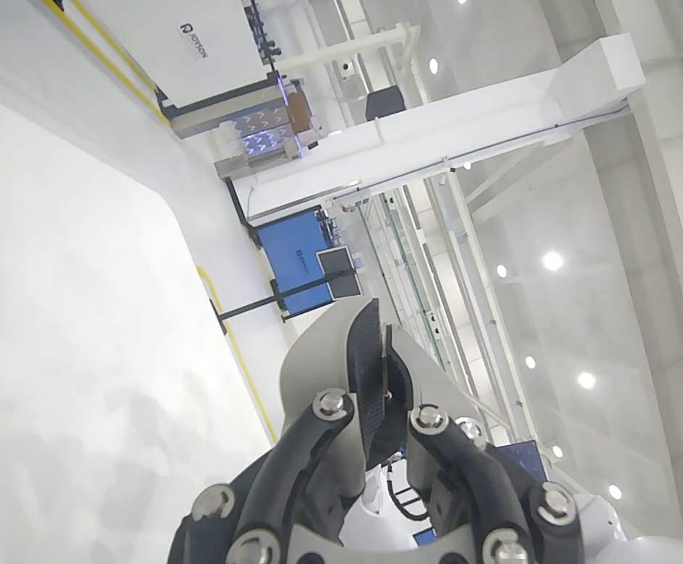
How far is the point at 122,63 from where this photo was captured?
9.486 ft

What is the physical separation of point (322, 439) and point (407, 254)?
19.584ft

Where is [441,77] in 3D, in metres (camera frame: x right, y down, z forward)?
(1.523, -3.125, 5.434)

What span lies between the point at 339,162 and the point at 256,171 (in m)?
1.069

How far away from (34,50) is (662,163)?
16.103ft

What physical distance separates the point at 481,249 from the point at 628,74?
2.885 metres

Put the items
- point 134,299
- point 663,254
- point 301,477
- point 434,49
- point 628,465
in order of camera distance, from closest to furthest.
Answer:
point 301,477, point 134,299, point 663,254, point 628,465, point 434,49

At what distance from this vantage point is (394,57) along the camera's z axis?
5.612 metres

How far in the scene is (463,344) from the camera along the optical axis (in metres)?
5.891

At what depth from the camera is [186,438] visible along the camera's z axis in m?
0.447

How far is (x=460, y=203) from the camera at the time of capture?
5.279m

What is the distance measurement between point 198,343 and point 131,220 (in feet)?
0.695

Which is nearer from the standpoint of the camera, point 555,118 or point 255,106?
point 255,106

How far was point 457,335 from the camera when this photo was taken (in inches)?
230.72

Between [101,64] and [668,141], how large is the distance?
191.73 inches

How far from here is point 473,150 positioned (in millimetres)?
4339

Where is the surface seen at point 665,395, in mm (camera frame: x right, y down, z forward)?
(3839, 1302, 3464)

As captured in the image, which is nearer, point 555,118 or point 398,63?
point 555,118

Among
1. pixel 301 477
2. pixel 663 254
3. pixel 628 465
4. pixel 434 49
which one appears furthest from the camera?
pixel 434 49

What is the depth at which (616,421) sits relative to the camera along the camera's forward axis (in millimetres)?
3972

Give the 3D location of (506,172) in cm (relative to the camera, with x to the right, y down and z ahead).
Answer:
(238.4, -160.0, 495.1)

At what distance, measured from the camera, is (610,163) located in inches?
148.67

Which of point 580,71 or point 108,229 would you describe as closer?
point 108,229
